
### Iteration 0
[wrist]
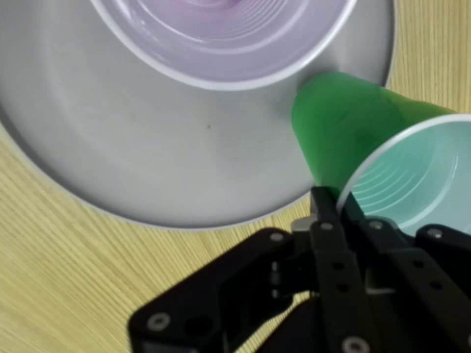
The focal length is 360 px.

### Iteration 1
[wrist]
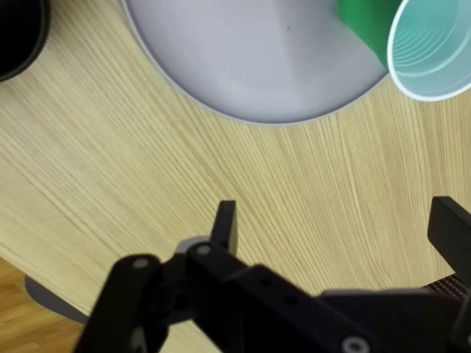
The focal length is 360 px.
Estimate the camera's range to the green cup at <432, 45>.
26.7cm
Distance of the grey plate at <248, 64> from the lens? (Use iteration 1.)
32.8cm
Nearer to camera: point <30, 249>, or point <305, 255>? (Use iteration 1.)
point <30, 249>
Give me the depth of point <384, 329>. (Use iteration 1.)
7.9cm
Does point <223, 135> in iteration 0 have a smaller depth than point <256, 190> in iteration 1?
yes
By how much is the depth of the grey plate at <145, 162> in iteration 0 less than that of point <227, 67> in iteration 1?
4.9cm
